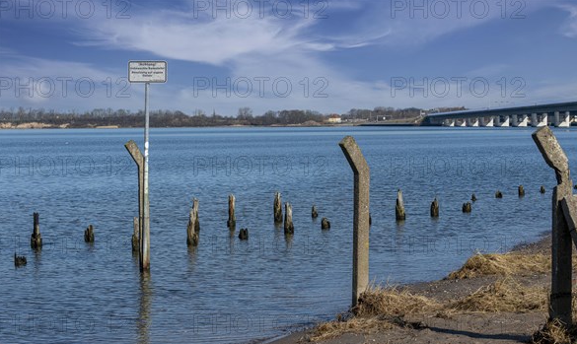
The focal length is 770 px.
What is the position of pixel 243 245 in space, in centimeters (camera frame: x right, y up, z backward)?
(-154, -251, -2595)

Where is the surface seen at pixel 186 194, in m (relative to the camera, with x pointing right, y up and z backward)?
(-6.33, -1.41, -47.70)

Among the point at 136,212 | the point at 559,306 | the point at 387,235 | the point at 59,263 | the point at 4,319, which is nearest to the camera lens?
the point at 559,306

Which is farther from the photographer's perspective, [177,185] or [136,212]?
[177,185]

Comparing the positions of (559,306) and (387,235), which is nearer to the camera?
(559,306)

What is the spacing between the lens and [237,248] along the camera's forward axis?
998 inches

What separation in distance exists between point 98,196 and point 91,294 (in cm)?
2944

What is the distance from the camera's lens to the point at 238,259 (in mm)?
23158

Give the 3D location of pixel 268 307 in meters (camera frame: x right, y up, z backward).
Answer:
(-0.42, -2.86, -16.22)

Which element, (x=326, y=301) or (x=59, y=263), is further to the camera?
(x=59, y=263)

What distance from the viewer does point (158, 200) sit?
4379 centimetres

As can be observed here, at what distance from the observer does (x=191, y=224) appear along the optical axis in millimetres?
25349

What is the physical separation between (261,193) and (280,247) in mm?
22203

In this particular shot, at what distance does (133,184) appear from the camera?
184 ft

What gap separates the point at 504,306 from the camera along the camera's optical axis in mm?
11016

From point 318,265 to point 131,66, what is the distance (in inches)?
316

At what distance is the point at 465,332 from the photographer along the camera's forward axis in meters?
9.74

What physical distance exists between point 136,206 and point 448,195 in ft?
59.5

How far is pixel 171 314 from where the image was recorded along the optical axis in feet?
51.7

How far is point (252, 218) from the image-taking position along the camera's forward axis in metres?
34.7

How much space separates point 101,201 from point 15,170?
38.1 metres

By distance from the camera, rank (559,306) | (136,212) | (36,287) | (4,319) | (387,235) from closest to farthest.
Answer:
1. (559,306)
2. (4,319)
3. (36,287)
4. (387,235)
5. (136,212)

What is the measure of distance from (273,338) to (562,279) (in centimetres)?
566
